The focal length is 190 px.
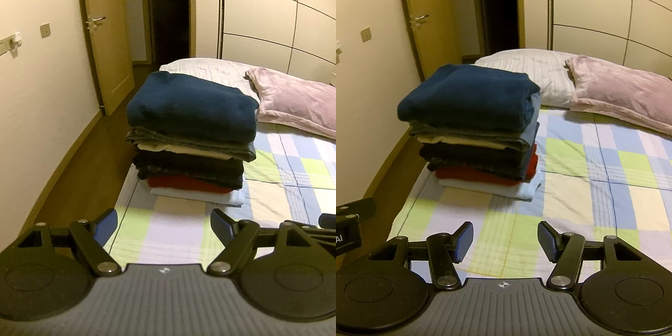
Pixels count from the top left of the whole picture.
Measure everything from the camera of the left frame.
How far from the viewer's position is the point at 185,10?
2247mm

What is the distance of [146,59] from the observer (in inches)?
113.11

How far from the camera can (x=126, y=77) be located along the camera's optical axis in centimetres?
202.5

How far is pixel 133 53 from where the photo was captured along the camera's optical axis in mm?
2795

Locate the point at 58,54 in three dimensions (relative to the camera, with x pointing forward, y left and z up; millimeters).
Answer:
(1025, 769, 796)

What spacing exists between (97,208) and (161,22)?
2.963m

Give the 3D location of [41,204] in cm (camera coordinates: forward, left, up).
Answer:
(110.0, 86.2, -25.8)

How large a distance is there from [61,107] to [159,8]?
8.094ft

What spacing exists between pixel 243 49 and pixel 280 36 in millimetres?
514

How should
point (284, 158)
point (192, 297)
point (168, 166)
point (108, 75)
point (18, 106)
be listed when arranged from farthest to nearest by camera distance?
point (108, 75) > point (18, 106) > point (284, 158) > point (168, 166) > point (192, 297)

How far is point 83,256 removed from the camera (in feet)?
0.217

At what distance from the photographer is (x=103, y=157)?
1439mm

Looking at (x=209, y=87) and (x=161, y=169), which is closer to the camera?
(x=209, y=87)

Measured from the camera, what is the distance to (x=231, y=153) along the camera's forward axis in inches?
16.46

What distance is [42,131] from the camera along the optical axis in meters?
1.068

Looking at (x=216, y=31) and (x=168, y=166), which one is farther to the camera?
(x=216, y=31)

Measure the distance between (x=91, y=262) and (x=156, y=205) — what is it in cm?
46.8
